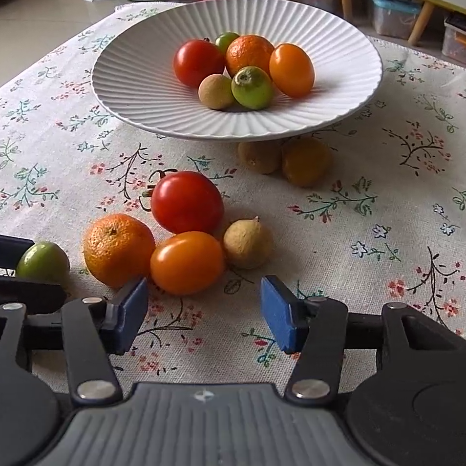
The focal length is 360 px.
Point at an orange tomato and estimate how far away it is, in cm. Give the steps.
Position in the image: (187, 263)
Endpoints: (150, 273), (224, 254)
Size in the image = sqrt((224 - 150)**2 + (273 - 254)**2) = 76 px
Actual size ~ 3.5 cm
Distance from the camera = focal length * actual size / size in the image = 360 * 3.5 / 76 = 16.6 cm
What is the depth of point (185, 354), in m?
0.155
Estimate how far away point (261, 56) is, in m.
0.238
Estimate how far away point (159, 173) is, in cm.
22.8
